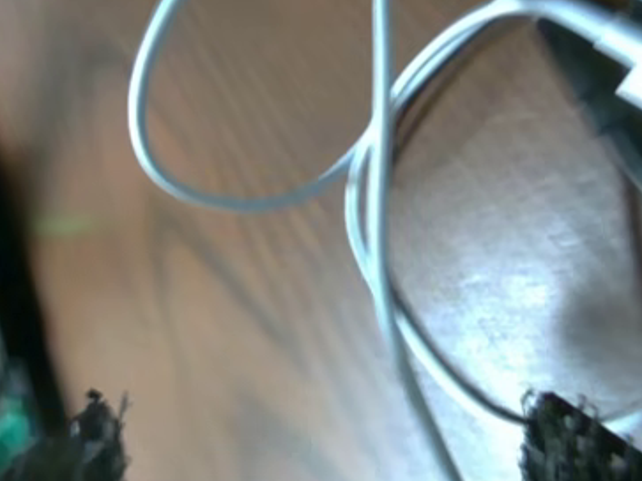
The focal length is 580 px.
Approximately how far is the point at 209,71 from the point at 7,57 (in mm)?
271

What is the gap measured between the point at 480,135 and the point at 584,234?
32mm

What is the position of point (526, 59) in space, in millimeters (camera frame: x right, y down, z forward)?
(43, -38, 120)

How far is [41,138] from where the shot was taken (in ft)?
1.160

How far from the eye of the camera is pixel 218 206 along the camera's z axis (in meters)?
0.210

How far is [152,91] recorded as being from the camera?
24.4 centimetres

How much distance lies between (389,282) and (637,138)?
67mm

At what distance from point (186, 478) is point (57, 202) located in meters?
0.187

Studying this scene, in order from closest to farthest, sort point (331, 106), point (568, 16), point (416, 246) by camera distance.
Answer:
point (568, 16) < point (416, 246) < point (331, 106)

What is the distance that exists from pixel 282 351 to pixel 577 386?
9.5cm

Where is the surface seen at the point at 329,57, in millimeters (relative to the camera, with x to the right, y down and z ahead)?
(2, -52, 163)

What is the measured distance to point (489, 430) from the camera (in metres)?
0.131

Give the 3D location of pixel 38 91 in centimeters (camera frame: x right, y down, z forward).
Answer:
(-17.7, -9.3, 35.5)

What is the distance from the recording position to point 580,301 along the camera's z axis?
11.4 centimetres

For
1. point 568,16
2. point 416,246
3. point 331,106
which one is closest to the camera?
point 568,16

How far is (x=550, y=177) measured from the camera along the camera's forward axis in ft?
0.386

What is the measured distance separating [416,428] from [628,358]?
0.186ft

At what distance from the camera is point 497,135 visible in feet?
0.413

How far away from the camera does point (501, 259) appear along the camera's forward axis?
0.127 meters

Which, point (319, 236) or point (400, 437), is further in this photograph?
point (319, 236)

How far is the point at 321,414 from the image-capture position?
0.173 meters

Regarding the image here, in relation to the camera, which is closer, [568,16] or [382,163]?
[568,16]

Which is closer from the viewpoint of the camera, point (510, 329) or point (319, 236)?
point (510, 329)
